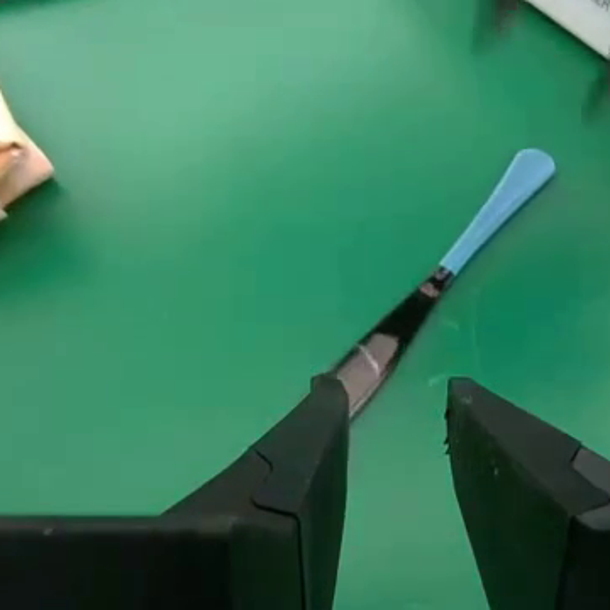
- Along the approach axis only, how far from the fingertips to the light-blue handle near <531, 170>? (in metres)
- 0.203 m
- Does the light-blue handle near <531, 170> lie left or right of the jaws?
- Right
